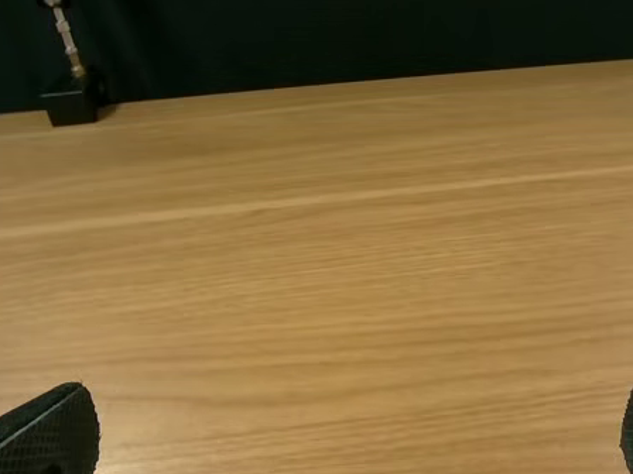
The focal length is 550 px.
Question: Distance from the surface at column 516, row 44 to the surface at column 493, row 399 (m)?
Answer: 0.562

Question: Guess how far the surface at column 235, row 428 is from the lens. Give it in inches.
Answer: 10.6

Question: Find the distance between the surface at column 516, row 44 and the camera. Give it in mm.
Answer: 684

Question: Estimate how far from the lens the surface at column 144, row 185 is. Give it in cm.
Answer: 46.2

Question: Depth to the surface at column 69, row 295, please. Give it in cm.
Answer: 35.9

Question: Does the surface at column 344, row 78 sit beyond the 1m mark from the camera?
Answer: No

